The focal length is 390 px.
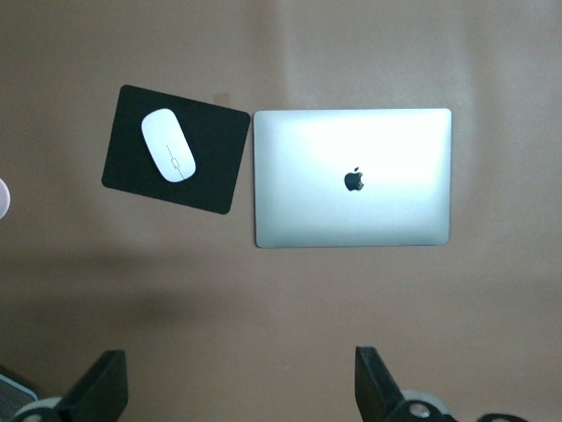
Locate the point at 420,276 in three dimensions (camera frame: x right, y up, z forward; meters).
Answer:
(0.222, -0.104, 0.628)

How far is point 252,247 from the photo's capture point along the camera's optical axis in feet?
2.025

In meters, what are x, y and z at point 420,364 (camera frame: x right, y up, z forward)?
(0.227, -0.249, 0.640)

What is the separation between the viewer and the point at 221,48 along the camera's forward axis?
588 mm

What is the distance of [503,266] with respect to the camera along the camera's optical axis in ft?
2.065

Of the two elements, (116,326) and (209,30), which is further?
(116,326)

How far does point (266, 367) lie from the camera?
0.635m

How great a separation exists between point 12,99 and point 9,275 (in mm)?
281

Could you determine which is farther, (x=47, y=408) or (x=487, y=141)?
(x=487, y=141)

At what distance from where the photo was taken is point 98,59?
0.585 metres

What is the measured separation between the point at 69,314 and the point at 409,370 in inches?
22.10

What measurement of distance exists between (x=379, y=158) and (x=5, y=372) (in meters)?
0.700

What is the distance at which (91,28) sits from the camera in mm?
581

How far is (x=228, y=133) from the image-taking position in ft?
1.966

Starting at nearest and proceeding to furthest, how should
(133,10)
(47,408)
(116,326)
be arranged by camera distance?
(47,408) < (133,10) < (116,326)

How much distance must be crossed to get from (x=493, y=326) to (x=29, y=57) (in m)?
0.846

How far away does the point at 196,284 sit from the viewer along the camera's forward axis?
2.035 ft

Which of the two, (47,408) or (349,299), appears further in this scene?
(349,299)

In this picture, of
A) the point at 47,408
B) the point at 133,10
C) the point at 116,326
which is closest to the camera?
the point at 47,408

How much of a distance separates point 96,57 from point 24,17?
0.124 metres

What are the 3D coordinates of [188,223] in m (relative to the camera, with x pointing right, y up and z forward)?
(-0.146, -0.019, 0.611)

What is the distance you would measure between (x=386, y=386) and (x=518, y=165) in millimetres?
612

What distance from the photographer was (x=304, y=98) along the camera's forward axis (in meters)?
0.598
